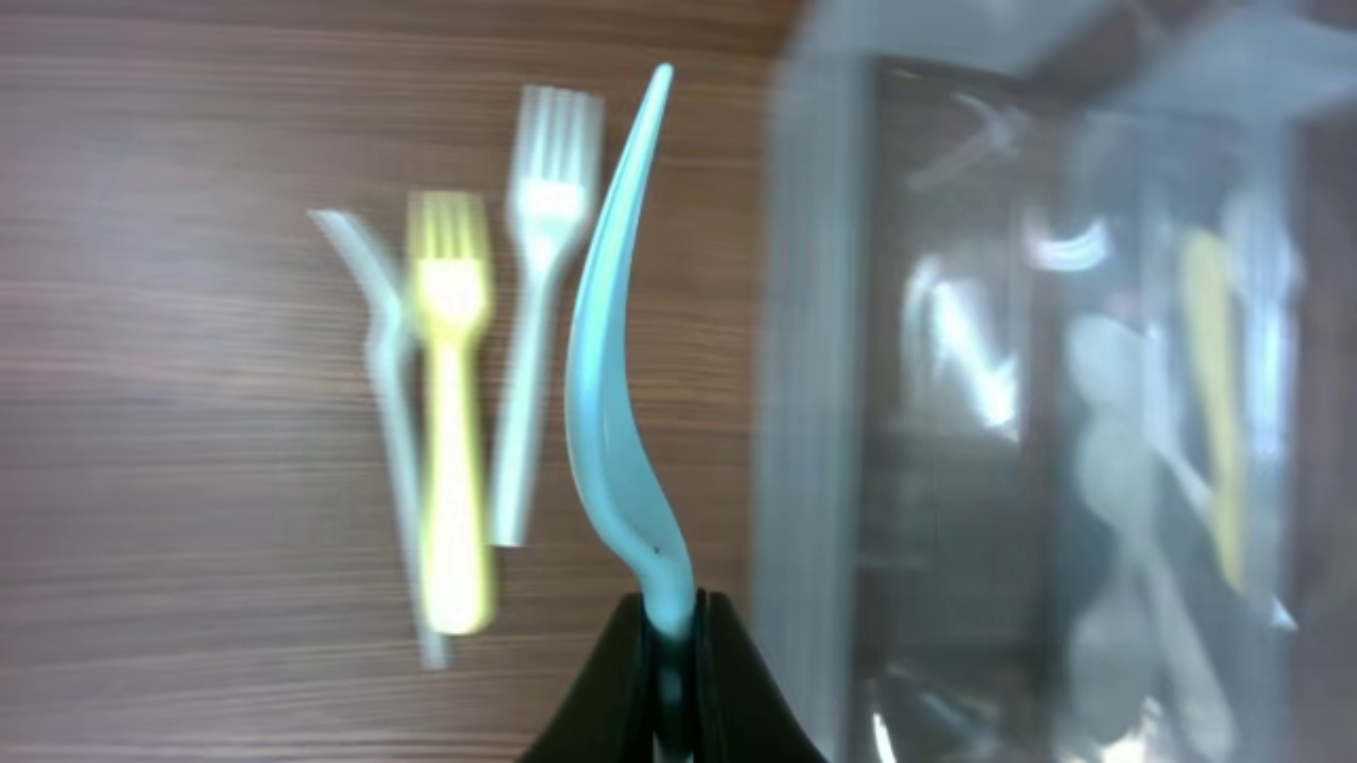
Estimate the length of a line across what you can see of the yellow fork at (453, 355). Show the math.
Physical span ≈ 16.2 cm
Edges: (447, 193), (465, 633)
Apparent span = √((465 - 447)² + (633 - 193)²) = 440 px
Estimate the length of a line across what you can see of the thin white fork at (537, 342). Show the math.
Physical span ≈ 17.4 cm
Edges: (517, 545), (562, 89)
Apparent span = √((562 - 517)² + (545 - 89)²) = 458 px
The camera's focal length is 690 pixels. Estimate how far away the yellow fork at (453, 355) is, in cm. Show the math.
Depth = focal length · physical span / apparent span = 690 · 16.2 / 440 = 25.4 cm
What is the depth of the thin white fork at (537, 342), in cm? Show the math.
Depth = focal length · physical span / apparent span = 690 · 17.4 / 458 = 26.2 cm
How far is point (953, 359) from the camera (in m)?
0.288
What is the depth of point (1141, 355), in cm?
30.3
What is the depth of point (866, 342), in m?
0.282
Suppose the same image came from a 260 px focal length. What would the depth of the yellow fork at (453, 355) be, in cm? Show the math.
Depth = focal length · physical span / apparent span = 260 · 16.2 / 440 = 9.6 cm
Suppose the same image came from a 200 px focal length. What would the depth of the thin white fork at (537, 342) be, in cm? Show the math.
Depth = focal length · physical span / apparent span = 200 · 17.4 / 458 = 7.6 cm
